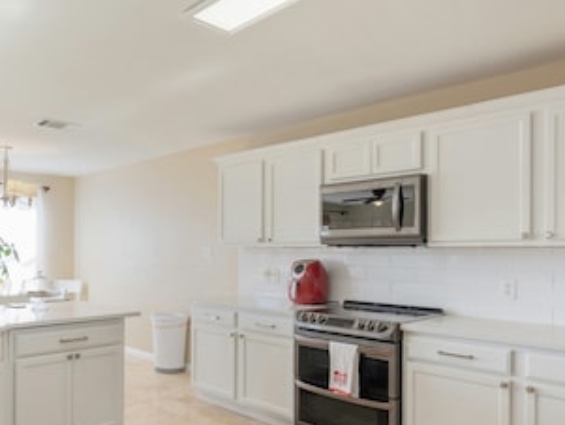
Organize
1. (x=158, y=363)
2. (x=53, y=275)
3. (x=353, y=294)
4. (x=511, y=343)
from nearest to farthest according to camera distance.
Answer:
(x=511, y=343), (x=353, y=294), (x=158, y=363), (x=53, y=275)

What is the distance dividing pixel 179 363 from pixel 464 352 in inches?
124

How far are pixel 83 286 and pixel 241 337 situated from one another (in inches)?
150

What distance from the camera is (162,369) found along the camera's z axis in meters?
5.03

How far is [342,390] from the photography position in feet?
10.0

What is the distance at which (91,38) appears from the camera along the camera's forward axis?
2.48m

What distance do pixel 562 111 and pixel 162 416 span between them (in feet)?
10.5

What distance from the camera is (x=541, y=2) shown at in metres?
2.38

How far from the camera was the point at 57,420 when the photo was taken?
2.77 metres

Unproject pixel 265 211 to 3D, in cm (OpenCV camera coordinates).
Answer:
(-16, 0, 408)

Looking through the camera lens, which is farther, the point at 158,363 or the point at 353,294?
the point at 158,363

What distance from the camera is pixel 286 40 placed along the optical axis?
2656 millimetres

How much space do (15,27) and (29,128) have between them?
2.11 m

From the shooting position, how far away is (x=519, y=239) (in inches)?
113

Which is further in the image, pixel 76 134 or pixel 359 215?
pixel 76 134

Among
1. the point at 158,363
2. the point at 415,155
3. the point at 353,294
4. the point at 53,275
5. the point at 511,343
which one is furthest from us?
the point at 53,275

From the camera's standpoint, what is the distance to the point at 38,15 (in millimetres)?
2226

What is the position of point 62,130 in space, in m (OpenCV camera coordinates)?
(-1.93, -0.71, 4.31)

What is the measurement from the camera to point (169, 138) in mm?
4766

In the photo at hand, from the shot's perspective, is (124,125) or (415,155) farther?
(124,125)

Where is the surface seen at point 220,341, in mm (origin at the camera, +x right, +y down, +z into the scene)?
(-503, 1005, 3929)

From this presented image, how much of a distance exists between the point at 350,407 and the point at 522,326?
3.46ft

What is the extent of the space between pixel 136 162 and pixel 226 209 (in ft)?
6.83
